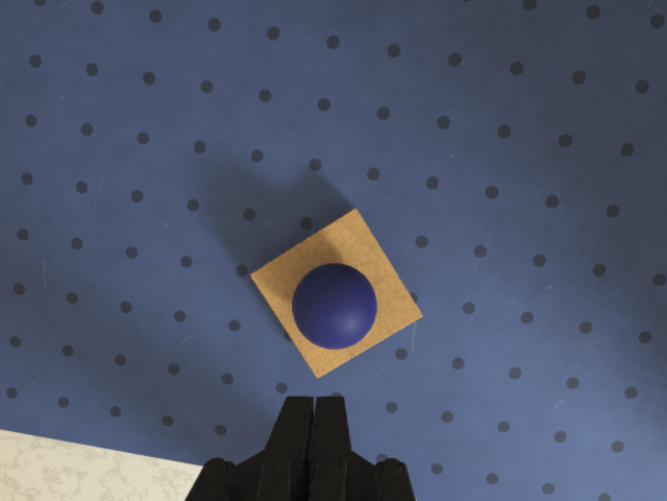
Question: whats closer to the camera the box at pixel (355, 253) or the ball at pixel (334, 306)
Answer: The ball

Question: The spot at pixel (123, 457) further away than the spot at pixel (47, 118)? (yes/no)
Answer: Yes

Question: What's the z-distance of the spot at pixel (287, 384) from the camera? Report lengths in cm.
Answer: 38.9 centimeters

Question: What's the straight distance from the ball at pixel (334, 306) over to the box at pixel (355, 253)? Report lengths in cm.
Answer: 7.4 centimeters

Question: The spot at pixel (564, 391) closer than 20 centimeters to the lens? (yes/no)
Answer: No

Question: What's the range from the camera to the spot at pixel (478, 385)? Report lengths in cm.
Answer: 38.0 centimeters

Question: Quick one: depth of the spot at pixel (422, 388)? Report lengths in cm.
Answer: 38.3 centimeters

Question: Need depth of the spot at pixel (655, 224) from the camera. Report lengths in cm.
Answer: 35.7 centimeters

